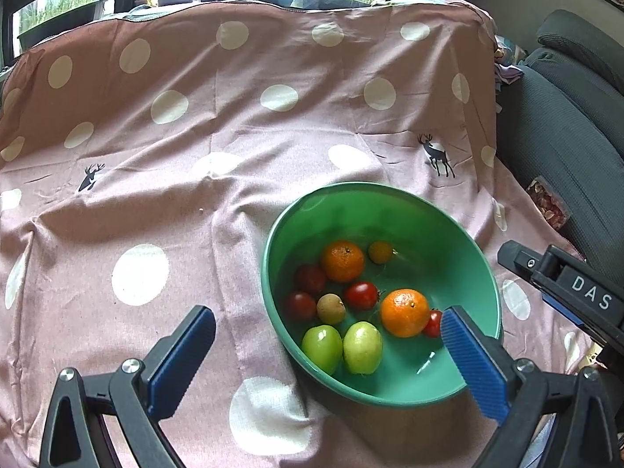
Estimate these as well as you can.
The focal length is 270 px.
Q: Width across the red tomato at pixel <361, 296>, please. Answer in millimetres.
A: 29 mm
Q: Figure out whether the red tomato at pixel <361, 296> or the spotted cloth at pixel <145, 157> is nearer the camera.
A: the red tomato
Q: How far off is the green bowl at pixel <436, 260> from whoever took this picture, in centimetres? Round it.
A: 27 cm
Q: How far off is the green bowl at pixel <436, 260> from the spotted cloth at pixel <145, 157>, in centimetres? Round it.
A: 39 cm
